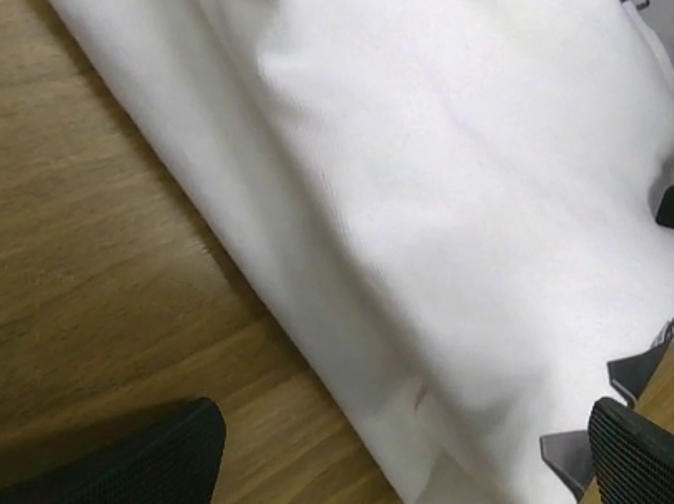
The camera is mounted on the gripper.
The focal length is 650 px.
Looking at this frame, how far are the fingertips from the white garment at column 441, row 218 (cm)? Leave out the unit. 4.5
